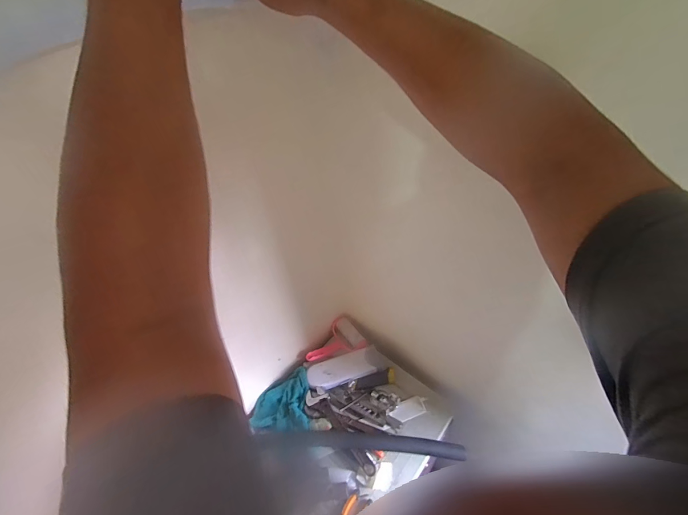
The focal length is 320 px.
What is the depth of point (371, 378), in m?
0.882
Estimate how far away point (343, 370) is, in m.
0.894
